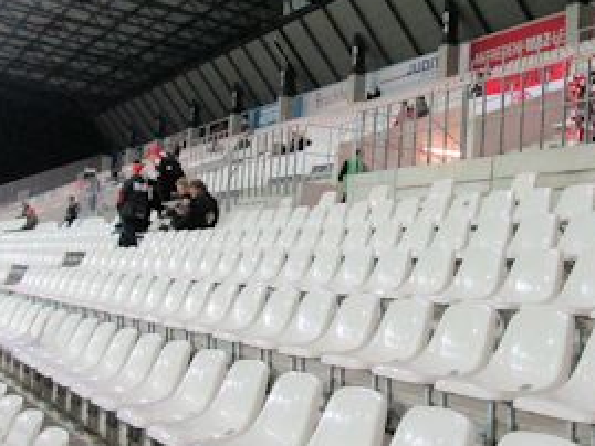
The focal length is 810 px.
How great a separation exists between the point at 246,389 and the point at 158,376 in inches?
34.6

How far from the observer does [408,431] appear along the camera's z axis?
2345 millimetres

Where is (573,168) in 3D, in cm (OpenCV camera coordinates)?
(209, -40, 593)

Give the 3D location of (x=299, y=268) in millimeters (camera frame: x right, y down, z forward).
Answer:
(31, 301, 5661)

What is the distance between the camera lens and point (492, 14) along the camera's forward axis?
51.6 feet

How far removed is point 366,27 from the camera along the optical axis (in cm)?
1901

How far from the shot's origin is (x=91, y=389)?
426 cm

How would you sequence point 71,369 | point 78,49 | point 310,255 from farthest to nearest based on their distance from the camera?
point 78,49 > point 310,255 > point 71,369

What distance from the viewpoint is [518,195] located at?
531 centimetres

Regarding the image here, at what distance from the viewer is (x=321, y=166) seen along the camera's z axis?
10664mm

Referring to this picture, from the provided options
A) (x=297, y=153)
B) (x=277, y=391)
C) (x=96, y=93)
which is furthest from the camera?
(x=96, y=93)

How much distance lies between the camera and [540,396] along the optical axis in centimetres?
236

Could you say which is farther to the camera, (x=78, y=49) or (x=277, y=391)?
(x=78, y=49)

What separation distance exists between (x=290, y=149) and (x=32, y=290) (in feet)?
10.3

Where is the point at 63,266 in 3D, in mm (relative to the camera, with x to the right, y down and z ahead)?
(-2698, 476, 10328)

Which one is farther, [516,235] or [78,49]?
[78,49]

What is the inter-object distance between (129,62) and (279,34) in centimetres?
847

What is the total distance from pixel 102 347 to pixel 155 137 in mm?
25448

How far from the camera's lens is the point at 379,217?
6122mm

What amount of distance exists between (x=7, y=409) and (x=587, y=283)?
2.56 m

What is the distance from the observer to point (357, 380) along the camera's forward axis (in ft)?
12.5

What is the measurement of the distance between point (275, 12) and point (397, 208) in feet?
55.9

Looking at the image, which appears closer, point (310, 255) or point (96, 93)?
point (310, 255)
